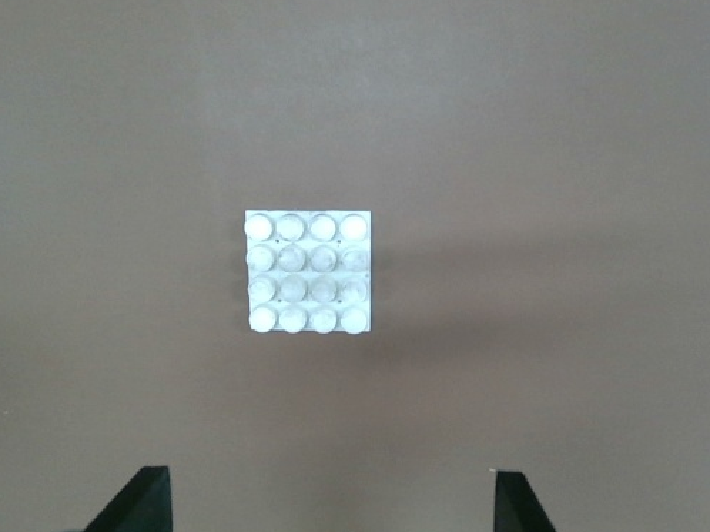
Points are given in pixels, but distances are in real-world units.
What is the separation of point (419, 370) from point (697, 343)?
299 millimetres

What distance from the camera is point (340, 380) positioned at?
0.606 meters

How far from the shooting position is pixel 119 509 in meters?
0.130

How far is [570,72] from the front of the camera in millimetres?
522

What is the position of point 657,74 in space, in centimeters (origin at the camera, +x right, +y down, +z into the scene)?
(29.0, -18.3, 51.8)

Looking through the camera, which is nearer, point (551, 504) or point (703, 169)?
point (703, 169)

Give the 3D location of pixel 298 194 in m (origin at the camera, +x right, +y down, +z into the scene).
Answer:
(-0.057, -0.072, 0.565)

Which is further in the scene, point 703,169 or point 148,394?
point 148,394

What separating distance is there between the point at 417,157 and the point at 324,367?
9.61 inches

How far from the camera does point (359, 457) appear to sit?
62.4 centimetres

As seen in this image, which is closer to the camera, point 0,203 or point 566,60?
point 566,60

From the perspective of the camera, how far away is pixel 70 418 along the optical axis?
2.081ft

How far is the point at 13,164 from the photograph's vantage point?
57.4cm

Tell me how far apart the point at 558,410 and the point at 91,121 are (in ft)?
1.885

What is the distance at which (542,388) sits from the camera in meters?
0.593

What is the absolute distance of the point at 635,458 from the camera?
1.983 ft

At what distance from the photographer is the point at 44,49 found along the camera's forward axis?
1.797 ft

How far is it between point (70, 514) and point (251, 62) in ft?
1.854

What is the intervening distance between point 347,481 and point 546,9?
0.537m

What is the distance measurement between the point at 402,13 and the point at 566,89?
0.565ft

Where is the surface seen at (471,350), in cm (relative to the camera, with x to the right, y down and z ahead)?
(12.5, 9.1, 58.9)

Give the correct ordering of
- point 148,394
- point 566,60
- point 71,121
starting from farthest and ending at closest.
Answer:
1. point 148,394
2. point 71,121
3. point 566,60

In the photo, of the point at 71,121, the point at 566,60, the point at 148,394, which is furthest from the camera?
the point at 148,394
